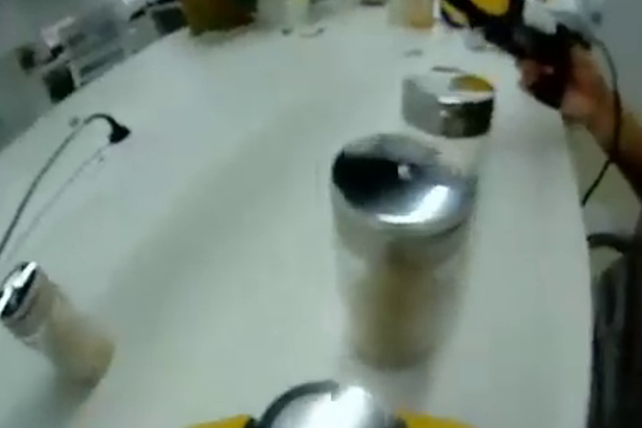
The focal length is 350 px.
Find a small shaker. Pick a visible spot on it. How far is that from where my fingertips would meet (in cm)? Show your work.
Where the fingertips would meet: pixel (318, 397), depth ≈ 12.4 cm
Small shaker: pixel (402, 204), depth ≈ 11.2 cm
Forward = object depth − fingertip depth = 11.2 − 12.4 = -1.2 cm
Right of the fingertips ≈ 2.8 cm
Down from the fingertips ≈ -7.0 cm
Straight-line distance = √(forward² + right² + down²) = √((-1.2)² + 2.8² + (-7.0)²) = 7.6 cm
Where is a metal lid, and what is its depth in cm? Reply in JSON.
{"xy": [448, 104], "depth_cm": 16.0}
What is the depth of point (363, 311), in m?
0.157
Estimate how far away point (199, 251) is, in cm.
27.6
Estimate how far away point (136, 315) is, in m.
0.240
